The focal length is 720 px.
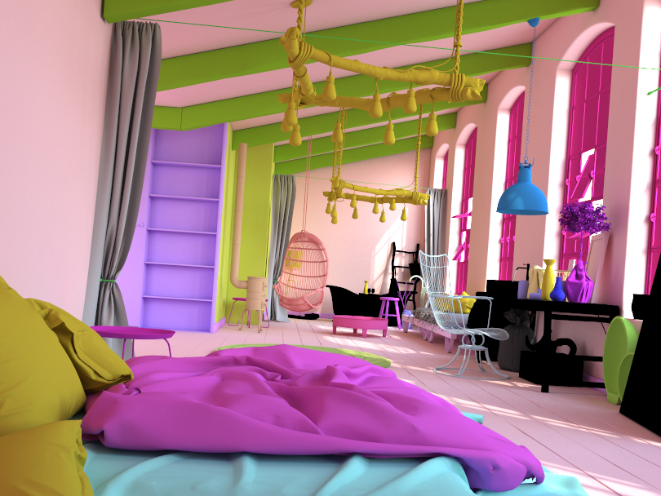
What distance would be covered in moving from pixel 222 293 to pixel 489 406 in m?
6.59

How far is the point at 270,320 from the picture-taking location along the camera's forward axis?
44.0 ft

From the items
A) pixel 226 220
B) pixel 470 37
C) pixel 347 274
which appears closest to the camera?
pixel 470 37

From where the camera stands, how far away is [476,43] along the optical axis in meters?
9.14

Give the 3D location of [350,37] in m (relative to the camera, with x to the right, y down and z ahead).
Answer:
(0.20, -2.13, 7.41)

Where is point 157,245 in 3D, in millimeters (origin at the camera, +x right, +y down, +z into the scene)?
(-2453, -40, 10226)

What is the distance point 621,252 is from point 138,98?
4.41 metres

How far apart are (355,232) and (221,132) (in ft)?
19.3

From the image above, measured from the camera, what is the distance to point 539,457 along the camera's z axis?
3893 millimetres

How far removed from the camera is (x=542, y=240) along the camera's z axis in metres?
8.68

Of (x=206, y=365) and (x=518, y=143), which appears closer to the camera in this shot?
(x=206, y=365)

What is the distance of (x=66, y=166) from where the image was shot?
15.2 feet

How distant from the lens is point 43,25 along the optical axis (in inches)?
161

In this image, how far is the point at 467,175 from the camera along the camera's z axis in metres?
13.4

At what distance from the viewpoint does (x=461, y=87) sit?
5457mm

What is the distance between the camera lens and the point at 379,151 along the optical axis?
15.6m

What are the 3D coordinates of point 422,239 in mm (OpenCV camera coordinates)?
(1986, -181, 15772)

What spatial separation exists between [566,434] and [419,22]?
454 cm

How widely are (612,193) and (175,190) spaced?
5.90 m

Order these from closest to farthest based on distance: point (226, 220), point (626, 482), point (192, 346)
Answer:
point (626, 482) → point (192, 346) → point (226, 220)

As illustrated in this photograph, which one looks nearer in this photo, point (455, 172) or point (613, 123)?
point (613, 123)

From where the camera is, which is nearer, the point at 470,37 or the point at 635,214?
the point at 635,214

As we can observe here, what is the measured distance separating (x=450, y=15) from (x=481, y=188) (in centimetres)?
443
